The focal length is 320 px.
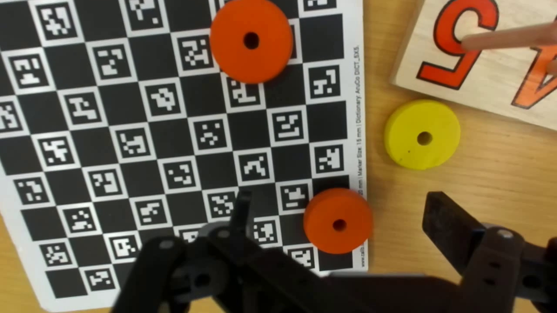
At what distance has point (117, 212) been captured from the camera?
0.576ft

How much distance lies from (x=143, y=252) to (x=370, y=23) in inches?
5.48

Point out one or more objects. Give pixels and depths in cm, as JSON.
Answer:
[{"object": "yellow circle", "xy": [404, 139], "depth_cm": 16.2}, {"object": "orange circle", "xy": [330, 238], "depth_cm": 17.2}]

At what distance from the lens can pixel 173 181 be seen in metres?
0.17

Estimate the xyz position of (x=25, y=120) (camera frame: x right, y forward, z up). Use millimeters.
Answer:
(-127, 160, 19)

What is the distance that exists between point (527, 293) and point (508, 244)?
2.1 centimetres

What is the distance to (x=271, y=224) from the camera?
180mm

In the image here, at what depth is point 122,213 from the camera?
176 mm

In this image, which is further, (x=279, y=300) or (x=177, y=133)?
(x=177, y=133)

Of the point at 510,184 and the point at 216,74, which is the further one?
the point at 510,184

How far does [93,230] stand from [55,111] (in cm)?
6.7

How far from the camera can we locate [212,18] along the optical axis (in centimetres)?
14.7

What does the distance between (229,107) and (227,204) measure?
0.176ft

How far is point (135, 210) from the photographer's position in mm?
176

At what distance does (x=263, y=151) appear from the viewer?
0.17m

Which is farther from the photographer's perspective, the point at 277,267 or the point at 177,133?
the point at 177,133

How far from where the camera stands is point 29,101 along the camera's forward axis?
0.516 feet

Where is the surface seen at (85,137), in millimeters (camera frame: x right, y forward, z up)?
(-99, 163, 11)
